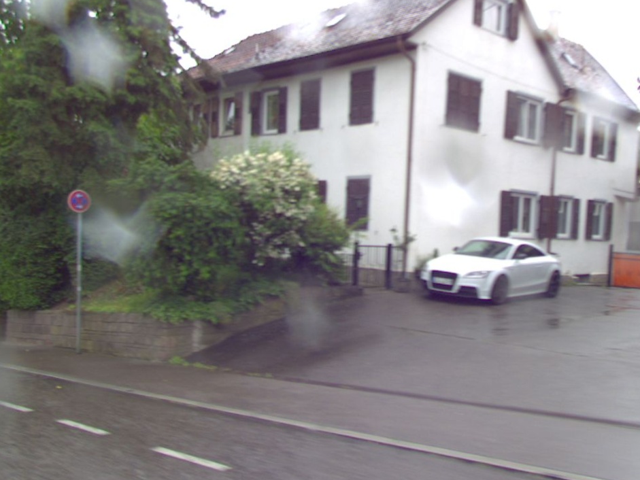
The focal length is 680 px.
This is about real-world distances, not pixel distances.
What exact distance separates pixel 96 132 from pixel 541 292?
1049cm

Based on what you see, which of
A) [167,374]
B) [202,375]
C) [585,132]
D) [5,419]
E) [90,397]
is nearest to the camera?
[202,375]

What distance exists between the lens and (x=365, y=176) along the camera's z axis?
667 inches

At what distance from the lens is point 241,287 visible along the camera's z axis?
12993 mm

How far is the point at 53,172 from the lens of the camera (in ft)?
49.2

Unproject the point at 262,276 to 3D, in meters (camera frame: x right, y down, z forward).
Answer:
(-1.08, 0.70, 13.29)

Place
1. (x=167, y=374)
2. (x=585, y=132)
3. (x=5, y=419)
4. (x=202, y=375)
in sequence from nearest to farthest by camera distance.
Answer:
(x=202, y=375)
(x=167, y=374)
(x=5, y=419)
(x=585, y=132)

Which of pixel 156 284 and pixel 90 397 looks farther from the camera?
pixel 90 397

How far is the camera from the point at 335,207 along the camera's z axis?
1451 centimetres

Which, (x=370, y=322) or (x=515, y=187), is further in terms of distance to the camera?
(x=515, y=187)

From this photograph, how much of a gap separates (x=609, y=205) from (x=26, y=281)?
1762cm

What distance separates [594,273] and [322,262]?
11688mm

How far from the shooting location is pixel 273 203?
12610mm

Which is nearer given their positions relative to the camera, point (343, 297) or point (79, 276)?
point (343, 297)

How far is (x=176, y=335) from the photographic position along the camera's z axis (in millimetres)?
12041

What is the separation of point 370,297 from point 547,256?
14.6 feet

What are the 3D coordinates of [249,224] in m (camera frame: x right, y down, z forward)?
(-1.33, -0.30, 13.40)

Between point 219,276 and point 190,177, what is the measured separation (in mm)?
1745

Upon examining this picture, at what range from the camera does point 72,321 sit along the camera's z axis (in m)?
14.5

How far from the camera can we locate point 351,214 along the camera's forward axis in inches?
684

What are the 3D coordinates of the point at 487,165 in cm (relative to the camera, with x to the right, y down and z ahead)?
(441, -190, 1766)

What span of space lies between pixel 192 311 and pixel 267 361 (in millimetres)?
2113

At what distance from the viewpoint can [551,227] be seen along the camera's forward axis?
64.9 ft
